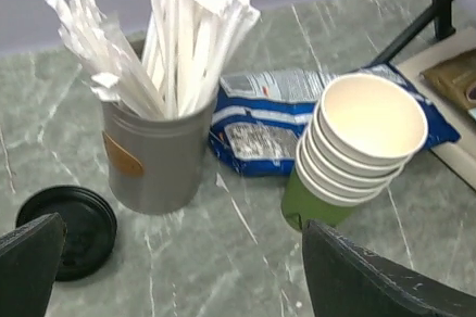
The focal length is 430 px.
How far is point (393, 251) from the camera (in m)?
0.480
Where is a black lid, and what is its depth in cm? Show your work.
Position in the image: (86, 213)
Edge pixels: (43, 190), (100, 265)
Size in pixels = √((100 - 43)² + (265 - 190)²) = 94 px
Physical size ≈ 9.4 cm
Depth = focal length · physical size / size in pixels = 430 · 9.4 / 94 = 43.0 cm
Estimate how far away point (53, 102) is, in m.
0.542
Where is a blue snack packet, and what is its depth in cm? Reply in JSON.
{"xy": [265, 109], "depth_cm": 52.5}
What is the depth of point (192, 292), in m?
0.426
